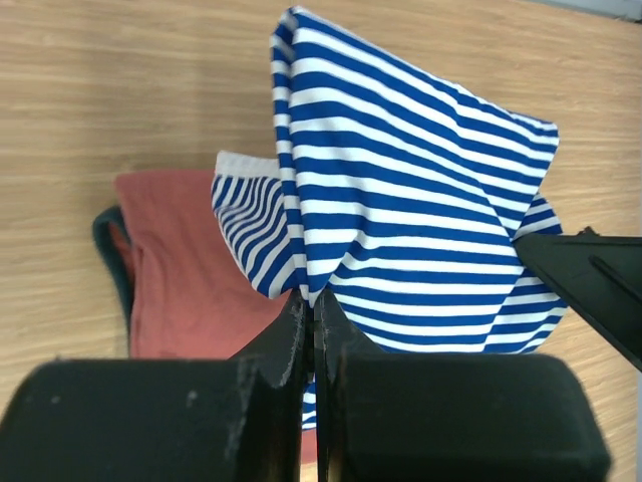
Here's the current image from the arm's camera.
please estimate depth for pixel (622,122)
48.5 centimeters
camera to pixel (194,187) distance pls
27.2 centimeters
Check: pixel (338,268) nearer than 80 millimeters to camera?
no
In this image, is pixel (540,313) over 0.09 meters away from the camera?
yes
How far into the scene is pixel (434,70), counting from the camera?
36.6 centimeters
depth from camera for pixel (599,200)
47.7 centimeters
